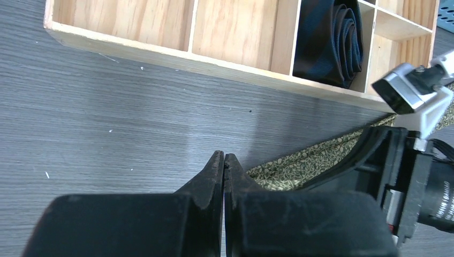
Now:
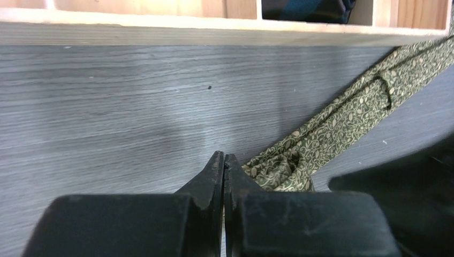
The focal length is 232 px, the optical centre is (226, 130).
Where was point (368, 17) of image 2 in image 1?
[362, 87]
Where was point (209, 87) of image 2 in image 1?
[250, 111]
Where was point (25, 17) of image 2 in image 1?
[178, 54]
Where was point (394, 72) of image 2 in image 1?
hidden
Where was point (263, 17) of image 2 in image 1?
[293, 75]
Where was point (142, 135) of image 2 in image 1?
[202, 131]
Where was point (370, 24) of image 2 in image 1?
[363, 91]
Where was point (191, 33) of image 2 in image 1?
[250, 76]
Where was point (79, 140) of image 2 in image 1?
[167, 124]
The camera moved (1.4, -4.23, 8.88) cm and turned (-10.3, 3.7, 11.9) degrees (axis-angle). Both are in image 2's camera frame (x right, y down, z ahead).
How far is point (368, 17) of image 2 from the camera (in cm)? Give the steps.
In image 1: (362, 87)
Lens distortion: small
With the camera's turn undone = (362, 87) rotated by (10.3, -3.7, -11.9) degrees = (334, 17)
Shift in x = 334 - 368 = -34 px
Pixels from centre = 334 - 226 = 108 px
Depth = (focal length · move right - pixels from centre · move ahead) / shift = (232 · 1.4 - 108 · 8.88) / (-34) = (324.8 - 959.04) / (-34) = -634.24 / (-34) = 18.7 cm
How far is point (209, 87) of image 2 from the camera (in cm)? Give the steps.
In image 1: (250, 111)
Lens distortion: small
With the camera's turn undone = (250, 111) rotated by (10.3, -3.7, -11.9) degrees = (227, 65)
Shift in y = 65 - 87 = -22 px
Pixels from centre = 65 - 130 = -65 px
Depth = (focal length · move down - pixels from centre · move ahead) / shift = (232 · (-4.23) - (-65) · 8.88) / (-22) = (-981.36 - (-577.2)) / (-22) = -404.16 / (-22) = 18.4 cm
